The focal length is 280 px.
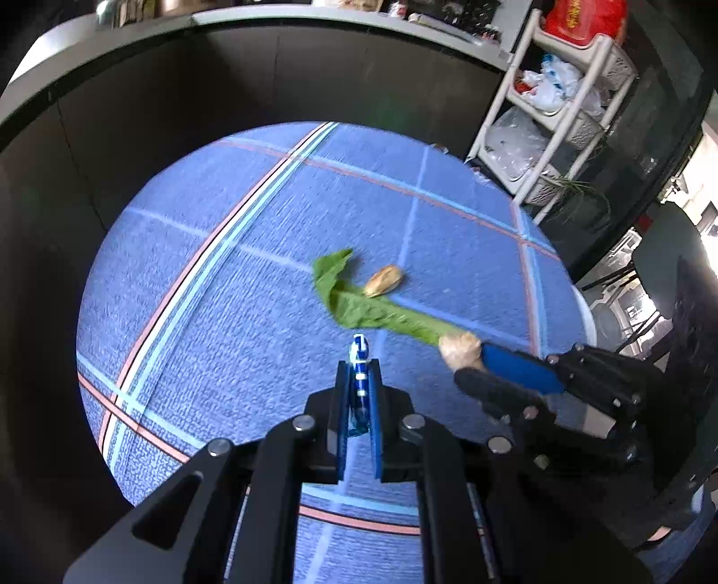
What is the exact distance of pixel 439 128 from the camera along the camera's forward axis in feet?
3.35

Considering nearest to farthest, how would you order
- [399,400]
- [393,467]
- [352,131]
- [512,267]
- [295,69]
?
[393,467] → [399,400] → [512,267] → [352,131] → [295,69]

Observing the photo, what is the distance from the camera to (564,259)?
83.9cm

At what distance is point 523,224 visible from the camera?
1.105 feet

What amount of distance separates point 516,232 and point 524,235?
0.052ft

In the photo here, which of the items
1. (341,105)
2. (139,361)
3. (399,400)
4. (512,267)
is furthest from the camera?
(341,105)

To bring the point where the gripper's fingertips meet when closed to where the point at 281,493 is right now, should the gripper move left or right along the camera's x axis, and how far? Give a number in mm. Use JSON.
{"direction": "left", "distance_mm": 19}

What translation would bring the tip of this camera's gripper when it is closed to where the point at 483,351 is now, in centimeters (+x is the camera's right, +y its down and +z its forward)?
(7.5, -0.3, 2.1)

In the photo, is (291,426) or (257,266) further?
(257,266)

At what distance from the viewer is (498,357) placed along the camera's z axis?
0.15 metres

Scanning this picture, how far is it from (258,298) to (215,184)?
0.16m

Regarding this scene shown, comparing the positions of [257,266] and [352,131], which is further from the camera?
[352,131]

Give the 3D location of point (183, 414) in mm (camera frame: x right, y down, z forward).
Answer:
(-113, 75, 139)

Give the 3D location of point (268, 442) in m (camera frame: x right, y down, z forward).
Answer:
(-0.027, 0.042, 0.070)

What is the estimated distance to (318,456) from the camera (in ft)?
0.23

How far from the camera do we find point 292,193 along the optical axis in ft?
0.88

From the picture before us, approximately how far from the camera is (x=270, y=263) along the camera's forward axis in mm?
216

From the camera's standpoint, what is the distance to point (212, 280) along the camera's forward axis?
19.6cm

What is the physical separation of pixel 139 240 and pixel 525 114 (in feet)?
3.81

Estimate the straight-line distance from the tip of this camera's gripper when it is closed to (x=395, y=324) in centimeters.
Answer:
8.2

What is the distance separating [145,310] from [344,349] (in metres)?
0.16

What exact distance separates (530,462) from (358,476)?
0.389 feet

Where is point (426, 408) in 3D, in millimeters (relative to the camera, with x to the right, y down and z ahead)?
(46, 76, 178)

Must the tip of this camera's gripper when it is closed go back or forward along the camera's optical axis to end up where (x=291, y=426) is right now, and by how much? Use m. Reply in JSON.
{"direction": "back", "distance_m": 0.053}

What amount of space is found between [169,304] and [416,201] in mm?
275

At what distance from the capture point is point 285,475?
0.192 ft

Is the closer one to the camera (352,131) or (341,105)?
(352,131)
